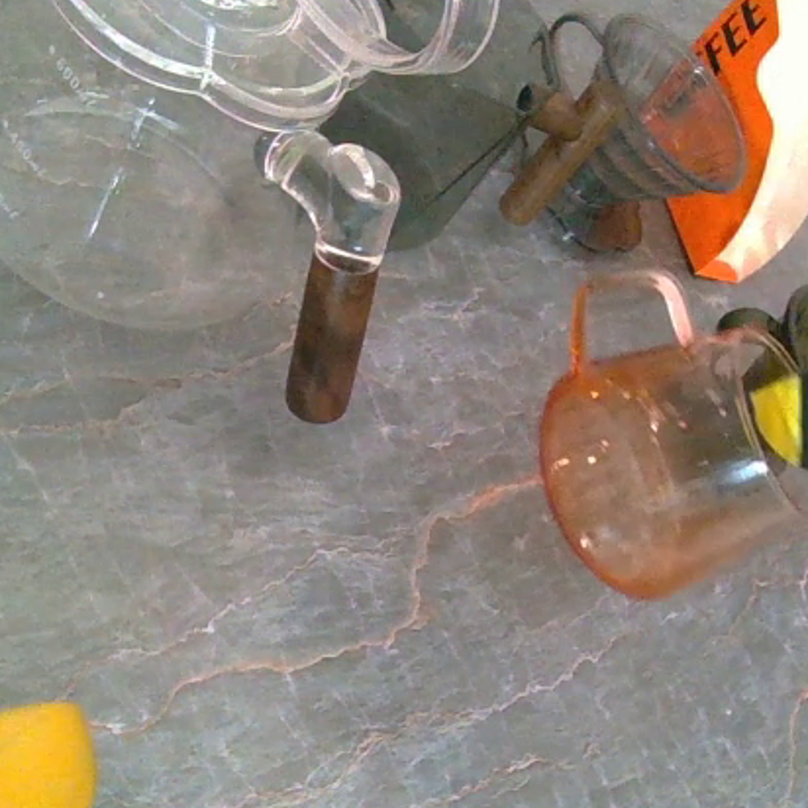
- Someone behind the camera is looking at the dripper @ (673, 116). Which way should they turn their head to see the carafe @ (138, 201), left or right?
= left
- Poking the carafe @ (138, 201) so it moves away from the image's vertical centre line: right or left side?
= right
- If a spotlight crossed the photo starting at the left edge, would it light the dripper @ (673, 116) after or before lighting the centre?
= after
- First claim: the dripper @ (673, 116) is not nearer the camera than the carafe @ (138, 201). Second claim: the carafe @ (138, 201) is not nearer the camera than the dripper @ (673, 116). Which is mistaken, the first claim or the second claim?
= the second claim
